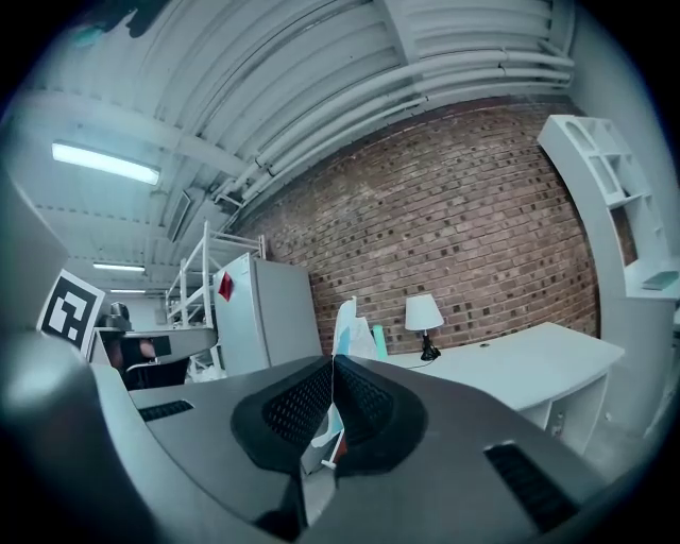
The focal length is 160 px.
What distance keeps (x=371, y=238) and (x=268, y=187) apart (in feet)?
4.250

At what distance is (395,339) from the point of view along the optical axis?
966 mm

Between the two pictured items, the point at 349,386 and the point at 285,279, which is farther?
the point at 285,279

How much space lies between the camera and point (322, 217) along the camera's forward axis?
1.288 m

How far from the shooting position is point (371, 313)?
1.056 m

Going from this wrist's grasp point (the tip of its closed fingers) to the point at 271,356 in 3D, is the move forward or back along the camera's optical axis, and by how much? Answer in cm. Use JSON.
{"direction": "forward", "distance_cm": 64.7}

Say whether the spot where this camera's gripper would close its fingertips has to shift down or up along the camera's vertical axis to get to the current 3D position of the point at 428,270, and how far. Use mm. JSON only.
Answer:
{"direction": "up", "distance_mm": 74}

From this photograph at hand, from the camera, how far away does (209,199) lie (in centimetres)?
146.7

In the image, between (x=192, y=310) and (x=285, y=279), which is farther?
(x=192, y=310)

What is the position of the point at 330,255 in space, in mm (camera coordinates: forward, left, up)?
(1229, 59, 141)

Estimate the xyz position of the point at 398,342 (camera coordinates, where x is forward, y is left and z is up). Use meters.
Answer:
(0.956, -0.390, -0.445)

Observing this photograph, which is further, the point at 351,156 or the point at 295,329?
the point at 351,156

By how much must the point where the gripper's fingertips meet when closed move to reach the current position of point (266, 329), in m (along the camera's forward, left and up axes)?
(0.671, 0.373, -0.241)

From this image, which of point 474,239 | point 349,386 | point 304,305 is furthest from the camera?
point 304,305

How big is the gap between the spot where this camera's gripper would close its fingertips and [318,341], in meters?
1.125

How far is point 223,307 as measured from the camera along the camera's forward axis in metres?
0.877

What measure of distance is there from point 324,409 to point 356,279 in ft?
3.418

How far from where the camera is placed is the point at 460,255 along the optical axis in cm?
82.2

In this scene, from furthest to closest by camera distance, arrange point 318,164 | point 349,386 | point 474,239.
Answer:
point 318,164 > point 474,239 > point 349,386

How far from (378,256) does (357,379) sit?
102.6cm

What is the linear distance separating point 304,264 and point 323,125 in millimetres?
1197

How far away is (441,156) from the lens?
0.871m

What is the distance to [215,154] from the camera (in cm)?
108.5

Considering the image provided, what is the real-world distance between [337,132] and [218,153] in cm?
113.7

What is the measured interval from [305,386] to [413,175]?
4.208ft

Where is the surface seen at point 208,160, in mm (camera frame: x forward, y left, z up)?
(1089, 1234, 1075)

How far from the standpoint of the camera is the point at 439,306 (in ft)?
2.833
